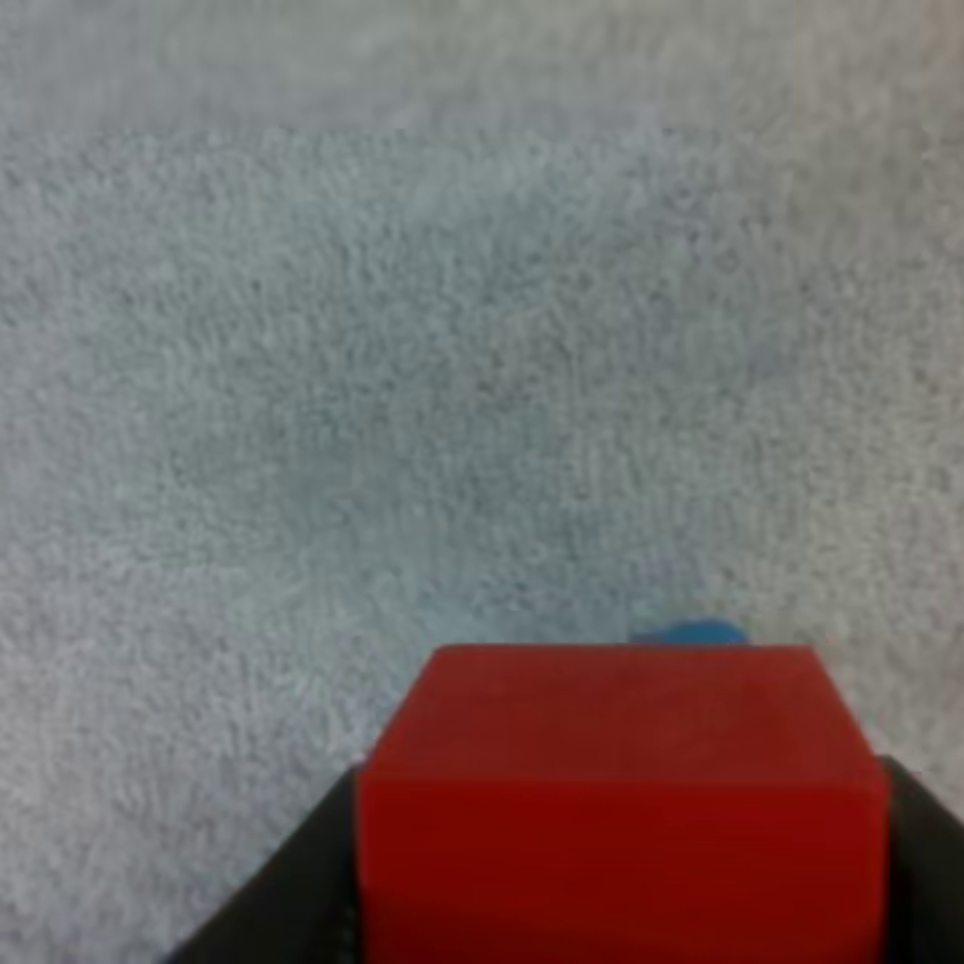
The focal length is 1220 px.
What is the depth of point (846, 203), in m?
0.19
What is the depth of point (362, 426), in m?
0.19
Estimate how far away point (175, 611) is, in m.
0.19
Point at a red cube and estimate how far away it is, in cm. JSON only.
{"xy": [573, 804], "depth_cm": 8.6}
